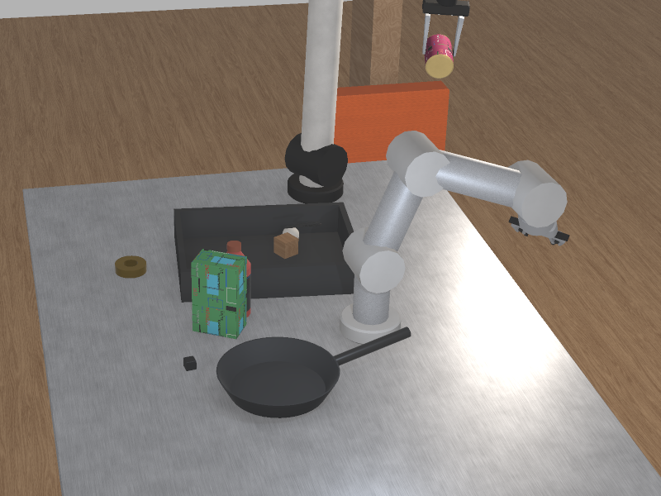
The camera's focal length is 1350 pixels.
which farther the spot at (245, 14) or the cube seen at (286, 245): the spot at (245, 14)
the can seen at (439, 56)/the spot at (468, 21) farther from lens: the spot at (468, 21)
distant one of the spot at (550, 21), the pan seen at (287, 373): the spot at (550, 21)
